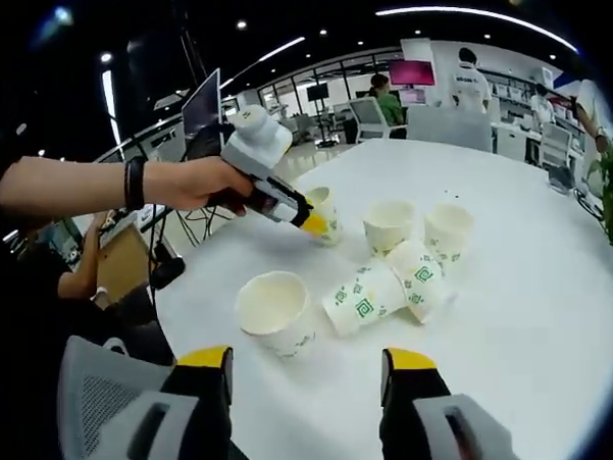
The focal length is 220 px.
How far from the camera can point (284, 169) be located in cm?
351.6

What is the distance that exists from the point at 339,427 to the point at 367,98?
84.47 inches

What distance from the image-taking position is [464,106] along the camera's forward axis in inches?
56.39

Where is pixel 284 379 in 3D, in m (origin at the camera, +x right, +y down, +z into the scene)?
(-0.025, 0.162, 0.192)

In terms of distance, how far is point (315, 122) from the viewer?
494.0cm

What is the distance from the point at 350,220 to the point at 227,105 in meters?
6.04

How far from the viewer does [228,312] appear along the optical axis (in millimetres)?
293

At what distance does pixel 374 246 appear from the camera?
278 millimetres

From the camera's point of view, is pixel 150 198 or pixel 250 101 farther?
pixel 250 101

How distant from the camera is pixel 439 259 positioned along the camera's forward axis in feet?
0.79

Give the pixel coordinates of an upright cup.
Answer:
(273,311)

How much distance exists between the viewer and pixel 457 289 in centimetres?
22.9

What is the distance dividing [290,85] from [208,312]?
601.4cm

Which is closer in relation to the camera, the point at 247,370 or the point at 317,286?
the point at 247,370

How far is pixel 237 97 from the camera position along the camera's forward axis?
15.914ft

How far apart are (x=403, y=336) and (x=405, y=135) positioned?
7.447 feet

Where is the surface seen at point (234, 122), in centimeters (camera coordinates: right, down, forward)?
(-7.9, -12.0, 20.7)

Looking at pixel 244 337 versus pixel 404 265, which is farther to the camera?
pixel 244 337
